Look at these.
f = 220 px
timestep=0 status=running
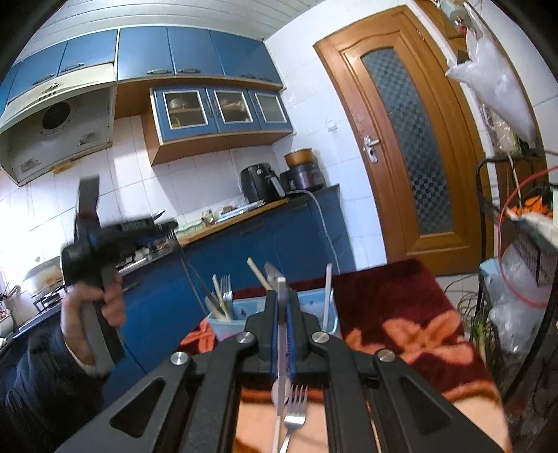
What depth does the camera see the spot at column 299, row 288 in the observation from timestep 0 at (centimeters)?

roughly 56.6 cm

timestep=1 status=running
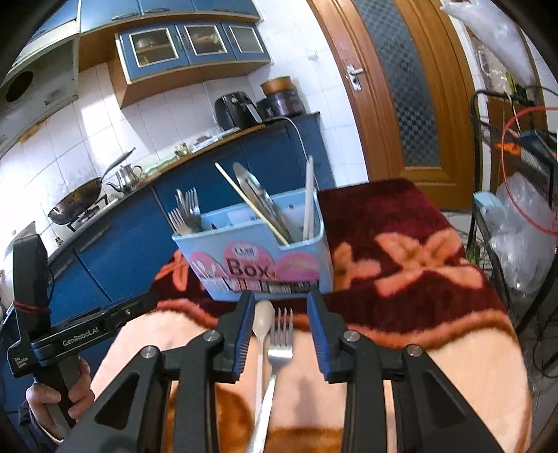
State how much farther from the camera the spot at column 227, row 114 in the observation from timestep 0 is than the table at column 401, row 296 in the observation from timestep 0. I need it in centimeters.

roughly 81.9 cm

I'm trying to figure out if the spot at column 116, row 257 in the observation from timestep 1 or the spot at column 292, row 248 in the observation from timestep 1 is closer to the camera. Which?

the spot at column 292, row 248 in the observation from timestep 1

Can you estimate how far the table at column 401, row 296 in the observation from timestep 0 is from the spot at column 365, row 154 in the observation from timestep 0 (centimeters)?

roughly 118.2 cm

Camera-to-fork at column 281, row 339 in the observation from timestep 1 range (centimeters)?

roughly 21.2 cm

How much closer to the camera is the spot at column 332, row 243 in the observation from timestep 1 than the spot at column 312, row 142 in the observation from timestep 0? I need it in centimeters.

123.7 cm

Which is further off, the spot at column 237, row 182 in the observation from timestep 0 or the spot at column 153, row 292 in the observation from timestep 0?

the spot at column 237, row 182 in the observation from timestep 0

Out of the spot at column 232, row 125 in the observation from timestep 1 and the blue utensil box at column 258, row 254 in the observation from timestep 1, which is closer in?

the blue utensil box at column 258, row 254 in the observation from timestep 1

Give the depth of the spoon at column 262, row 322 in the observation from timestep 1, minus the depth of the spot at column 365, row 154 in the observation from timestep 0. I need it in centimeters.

-102.9 cm

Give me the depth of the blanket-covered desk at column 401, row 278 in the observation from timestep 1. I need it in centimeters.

roughly 22.1 cm

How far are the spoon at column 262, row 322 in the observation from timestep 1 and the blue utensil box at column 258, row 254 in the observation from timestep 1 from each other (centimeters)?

roughly 8.0 cm

